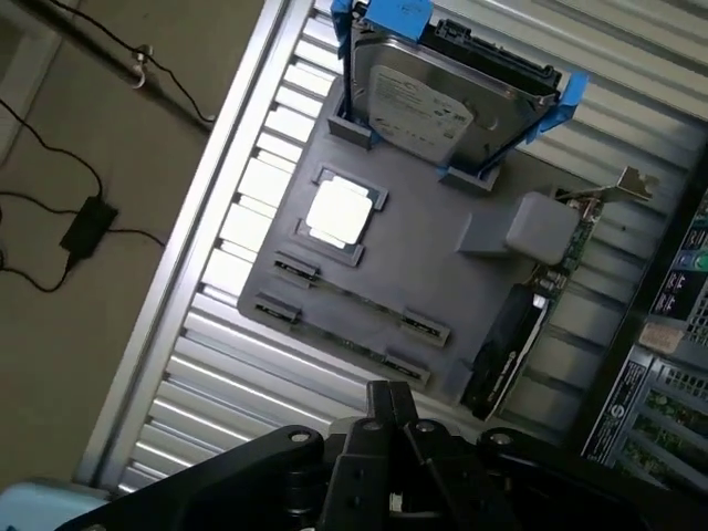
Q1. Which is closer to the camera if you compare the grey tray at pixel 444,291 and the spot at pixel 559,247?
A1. The spot at pixel 559,247

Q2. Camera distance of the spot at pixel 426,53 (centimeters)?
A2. 19.6cm

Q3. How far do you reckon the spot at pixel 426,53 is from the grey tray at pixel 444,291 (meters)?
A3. 0.192m

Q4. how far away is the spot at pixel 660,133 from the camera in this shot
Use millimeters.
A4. 345mm

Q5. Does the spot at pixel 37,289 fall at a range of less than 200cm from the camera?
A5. Yes

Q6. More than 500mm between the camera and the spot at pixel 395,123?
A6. No

